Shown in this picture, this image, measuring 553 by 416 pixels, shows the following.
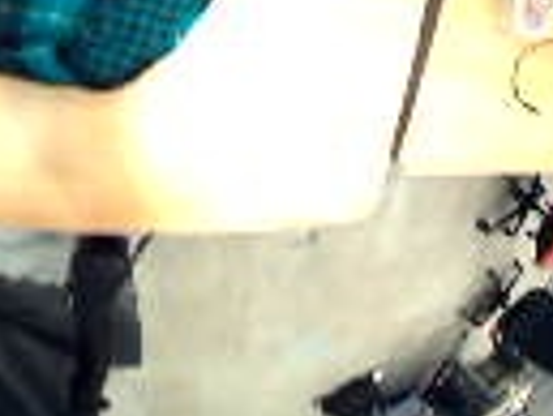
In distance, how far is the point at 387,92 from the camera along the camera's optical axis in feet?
0.97

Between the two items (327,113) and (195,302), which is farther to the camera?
(195,302)

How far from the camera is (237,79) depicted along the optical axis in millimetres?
253

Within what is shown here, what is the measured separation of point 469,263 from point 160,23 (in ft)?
8.06

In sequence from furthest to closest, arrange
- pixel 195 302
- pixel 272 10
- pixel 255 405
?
pixel 255 405 > pixel 195 302 > pixel 272 10

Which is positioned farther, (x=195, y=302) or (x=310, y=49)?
(x=195, y=302)

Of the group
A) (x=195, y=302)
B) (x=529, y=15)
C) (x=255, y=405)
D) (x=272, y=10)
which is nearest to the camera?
(x=272, y=10)

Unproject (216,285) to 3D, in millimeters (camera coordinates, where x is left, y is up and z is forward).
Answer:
(271, -349, 1510)

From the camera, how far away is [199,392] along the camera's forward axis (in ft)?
6.15

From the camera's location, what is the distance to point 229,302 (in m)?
1.58

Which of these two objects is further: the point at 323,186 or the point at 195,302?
the point at 195,302

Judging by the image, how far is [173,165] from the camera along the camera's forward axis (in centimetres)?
27.5

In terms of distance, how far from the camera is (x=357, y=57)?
270mm

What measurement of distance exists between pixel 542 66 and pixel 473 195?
1.57 meters

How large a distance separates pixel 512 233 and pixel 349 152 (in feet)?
7.83

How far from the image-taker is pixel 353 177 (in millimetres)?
336

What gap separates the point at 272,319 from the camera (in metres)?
1.73

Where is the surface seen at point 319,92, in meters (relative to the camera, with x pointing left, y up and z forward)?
(-0.036, 0.101, 0.277)

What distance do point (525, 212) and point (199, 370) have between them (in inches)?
87.46

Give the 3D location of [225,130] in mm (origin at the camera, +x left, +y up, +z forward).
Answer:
(44, 63, 273)

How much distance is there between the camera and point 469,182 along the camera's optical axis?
67.81 inches

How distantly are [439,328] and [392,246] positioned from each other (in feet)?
3.93

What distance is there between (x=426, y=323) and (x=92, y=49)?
2.63 meters
